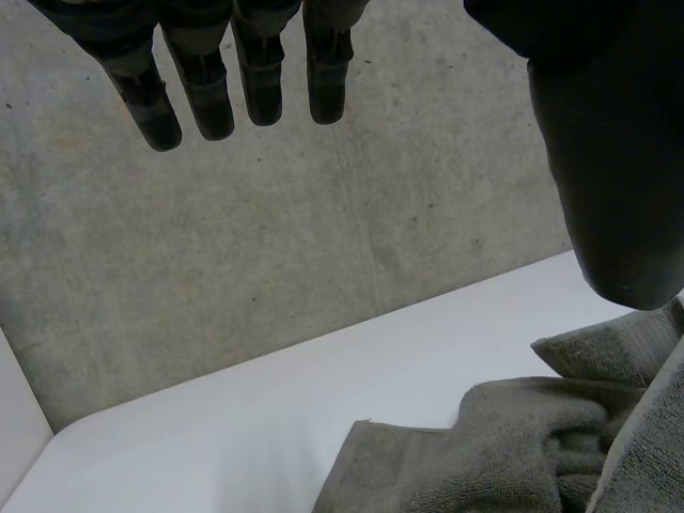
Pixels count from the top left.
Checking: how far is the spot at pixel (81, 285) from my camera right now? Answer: 25.1 in
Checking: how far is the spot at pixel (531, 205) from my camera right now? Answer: 31.7 in
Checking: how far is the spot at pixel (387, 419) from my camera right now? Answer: 19.3 in
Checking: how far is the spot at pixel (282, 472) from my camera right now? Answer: 17.7 in
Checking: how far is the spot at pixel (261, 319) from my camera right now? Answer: 28.2 in
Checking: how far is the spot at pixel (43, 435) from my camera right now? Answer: 24.5 in
